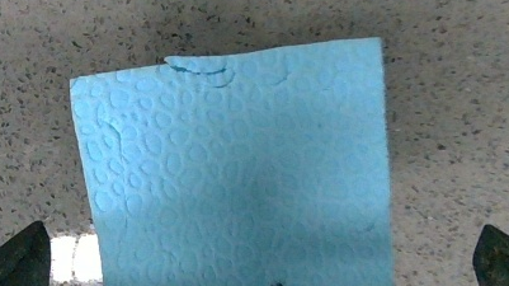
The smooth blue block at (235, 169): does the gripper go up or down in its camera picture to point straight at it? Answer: Direction: up.
